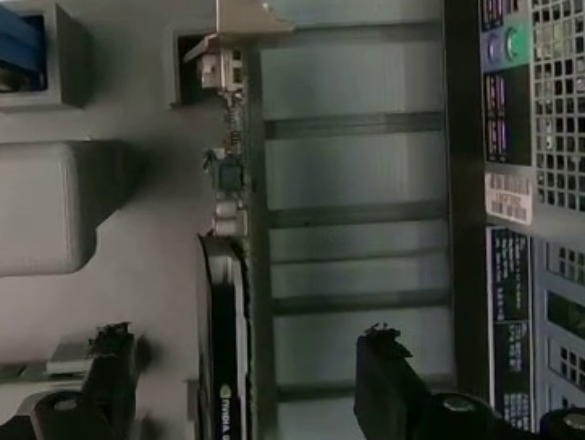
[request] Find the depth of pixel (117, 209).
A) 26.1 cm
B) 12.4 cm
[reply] A) 26.1 cm
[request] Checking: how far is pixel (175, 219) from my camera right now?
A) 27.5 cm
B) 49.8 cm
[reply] A) 27.5 cm
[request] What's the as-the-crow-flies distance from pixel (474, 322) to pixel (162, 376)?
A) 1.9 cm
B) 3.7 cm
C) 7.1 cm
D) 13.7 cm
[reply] D) 13.7 cm
